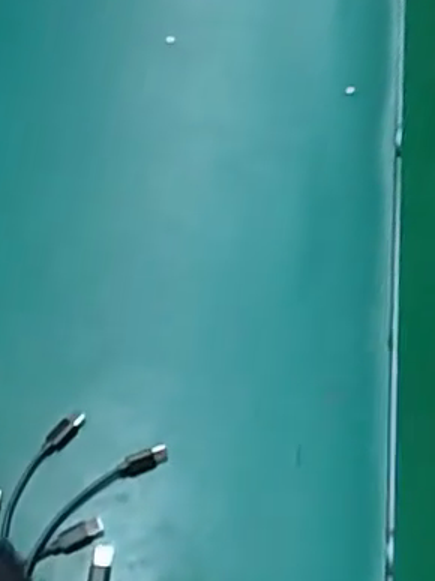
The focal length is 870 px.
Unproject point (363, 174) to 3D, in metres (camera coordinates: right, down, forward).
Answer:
(0.101, -0.080, 0.592)

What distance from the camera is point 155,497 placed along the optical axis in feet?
1.60

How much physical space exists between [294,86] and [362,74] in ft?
0.17

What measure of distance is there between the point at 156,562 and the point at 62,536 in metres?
0.05

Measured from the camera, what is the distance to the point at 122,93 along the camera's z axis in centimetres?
61.7

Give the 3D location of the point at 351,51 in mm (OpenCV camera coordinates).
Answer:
(104, -186, 656)

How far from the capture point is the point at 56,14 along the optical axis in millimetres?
654

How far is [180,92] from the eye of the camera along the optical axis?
2.026 feet

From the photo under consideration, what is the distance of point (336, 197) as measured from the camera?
582mm

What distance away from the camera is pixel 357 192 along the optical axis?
584mm

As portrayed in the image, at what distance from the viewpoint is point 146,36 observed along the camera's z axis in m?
0.64

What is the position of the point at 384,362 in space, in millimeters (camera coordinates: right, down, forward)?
(103, 43, 534)

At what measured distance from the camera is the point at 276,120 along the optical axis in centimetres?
61.3

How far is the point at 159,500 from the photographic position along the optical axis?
0.49m

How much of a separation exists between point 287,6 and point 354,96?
0.12m

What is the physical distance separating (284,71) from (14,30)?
0.21m

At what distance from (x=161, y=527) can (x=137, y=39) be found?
35.5cm

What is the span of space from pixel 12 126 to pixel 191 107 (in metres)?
0.13
